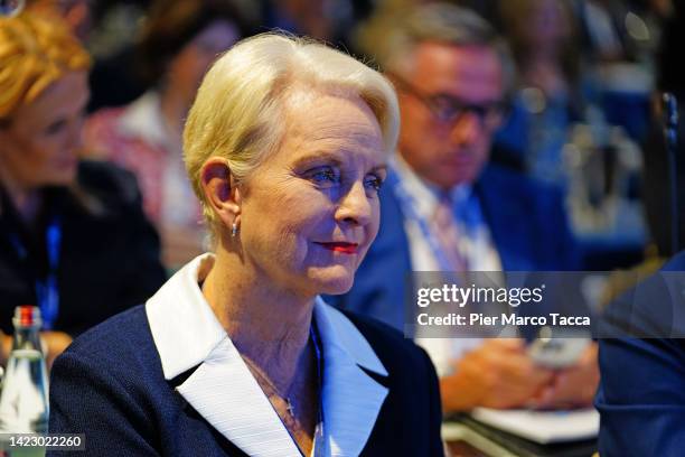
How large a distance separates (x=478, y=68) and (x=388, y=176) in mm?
474

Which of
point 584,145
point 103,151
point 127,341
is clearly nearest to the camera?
point 127,341

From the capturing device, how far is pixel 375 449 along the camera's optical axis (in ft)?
10.8

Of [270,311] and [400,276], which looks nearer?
[270,311]

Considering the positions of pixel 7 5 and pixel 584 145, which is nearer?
pixel 7 5

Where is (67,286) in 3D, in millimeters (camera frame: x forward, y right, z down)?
(4895, -677, 142)

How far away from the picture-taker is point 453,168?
5.70m

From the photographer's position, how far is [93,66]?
7992mm

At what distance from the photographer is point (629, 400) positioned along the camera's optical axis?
3.45 m

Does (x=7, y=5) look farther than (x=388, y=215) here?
No

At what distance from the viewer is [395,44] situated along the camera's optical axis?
6047 mm

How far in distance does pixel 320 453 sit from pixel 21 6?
60.7 inches

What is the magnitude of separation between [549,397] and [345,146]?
5.85 feet

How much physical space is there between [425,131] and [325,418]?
8.31 ft

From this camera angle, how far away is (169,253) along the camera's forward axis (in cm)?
680

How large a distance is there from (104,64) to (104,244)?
10.1 feet

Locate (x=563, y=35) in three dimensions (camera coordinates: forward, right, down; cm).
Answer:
(941, 105, -92)

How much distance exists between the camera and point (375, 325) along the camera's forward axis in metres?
3.78

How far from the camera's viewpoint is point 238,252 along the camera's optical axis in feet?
10.4

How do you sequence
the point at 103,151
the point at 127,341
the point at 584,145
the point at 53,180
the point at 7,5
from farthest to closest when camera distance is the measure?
the point at 584,145
the point at 103,151
the point at 53,180
the point at 7,5
the point at 127,341

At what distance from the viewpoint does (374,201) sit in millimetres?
3195

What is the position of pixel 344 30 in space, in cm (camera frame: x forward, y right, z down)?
(980, 1, -98)

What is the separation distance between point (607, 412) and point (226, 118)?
940 mm
